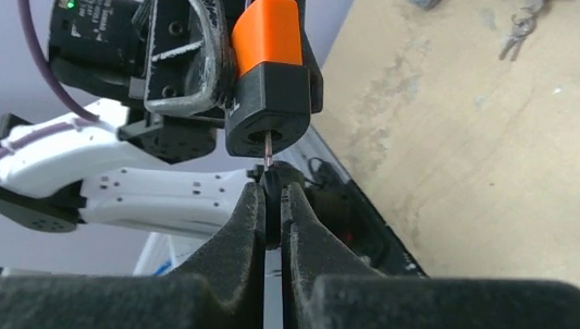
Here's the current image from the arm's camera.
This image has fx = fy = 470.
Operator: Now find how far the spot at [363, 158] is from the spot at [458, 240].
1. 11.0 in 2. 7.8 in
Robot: 2. 7.8 in
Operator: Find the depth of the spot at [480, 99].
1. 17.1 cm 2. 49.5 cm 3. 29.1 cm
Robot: 2. 49.5 cm
